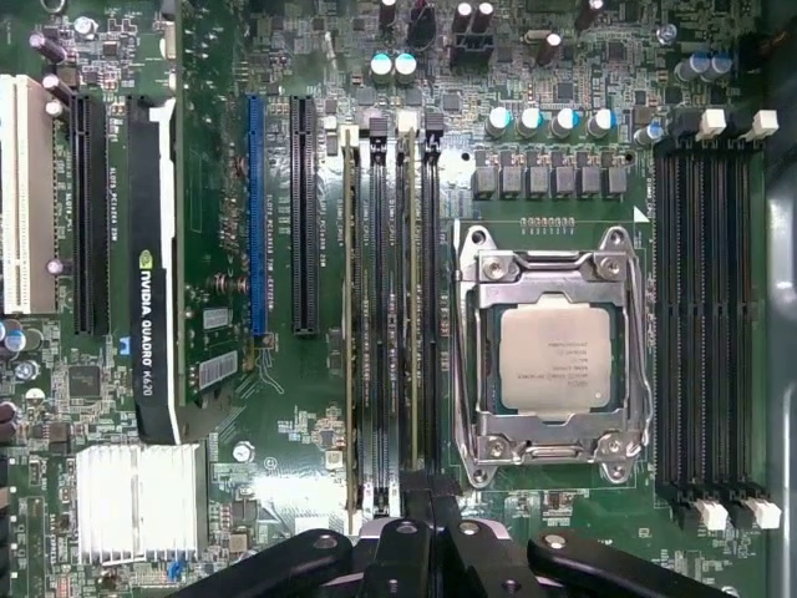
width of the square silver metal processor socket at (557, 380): 4.3 cm
